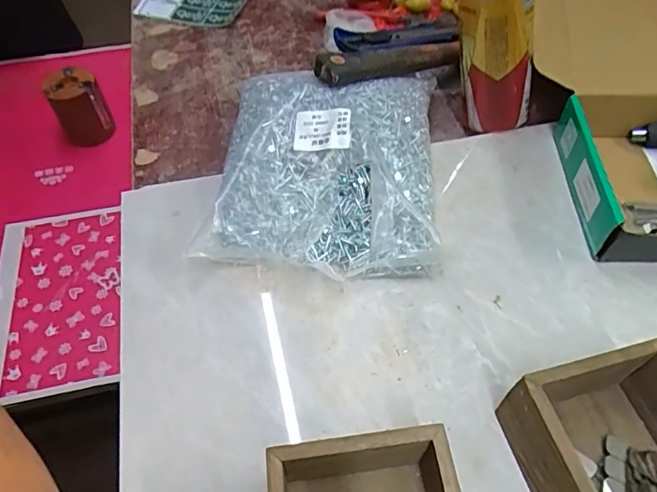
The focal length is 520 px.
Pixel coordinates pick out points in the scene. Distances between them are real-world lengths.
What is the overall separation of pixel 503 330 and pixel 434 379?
7.1 centimetres

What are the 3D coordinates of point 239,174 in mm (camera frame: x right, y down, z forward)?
(-75, -61, 442)

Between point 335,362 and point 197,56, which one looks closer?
point 335,362

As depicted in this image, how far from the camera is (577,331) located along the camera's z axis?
40.2 cm

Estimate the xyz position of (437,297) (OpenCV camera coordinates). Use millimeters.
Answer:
(86, 41, 414)

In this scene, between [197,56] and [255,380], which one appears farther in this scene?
[197,56]

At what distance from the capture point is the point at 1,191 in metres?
0.878

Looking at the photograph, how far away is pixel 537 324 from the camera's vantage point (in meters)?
0.406

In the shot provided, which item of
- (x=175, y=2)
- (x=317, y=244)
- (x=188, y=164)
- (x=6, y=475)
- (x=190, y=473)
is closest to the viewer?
(x=6, y=475)

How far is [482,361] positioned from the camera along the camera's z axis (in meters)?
0.386

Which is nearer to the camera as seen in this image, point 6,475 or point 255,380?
point 6,475

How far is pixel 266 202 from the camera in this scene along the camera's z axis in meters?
0.443

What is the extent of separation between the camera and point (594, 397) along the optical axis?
0.369m

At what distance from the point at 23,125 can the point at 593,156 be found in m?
0.860

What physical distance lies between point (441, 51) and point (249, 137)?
234 mm

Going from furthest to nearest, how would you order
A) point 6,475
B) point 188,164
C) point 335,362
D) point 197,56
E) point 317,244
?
point 197,56 → point 188,164 → point 317,244 → point 335,362 → point 6,475

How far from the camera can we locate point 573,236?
1.493 feet

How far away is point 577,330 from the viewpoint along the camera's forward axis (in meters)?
0.403

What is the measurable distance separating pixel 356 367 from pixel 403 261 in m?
0.091

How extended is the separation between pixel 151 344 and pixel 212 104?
28.8cm

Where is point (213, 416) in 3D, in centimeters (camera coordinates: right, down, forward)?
(-7.9, 11.7, 35.9)

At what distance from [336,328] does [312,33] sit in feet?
1.335

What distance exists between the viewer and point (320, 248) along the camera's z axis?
427mm
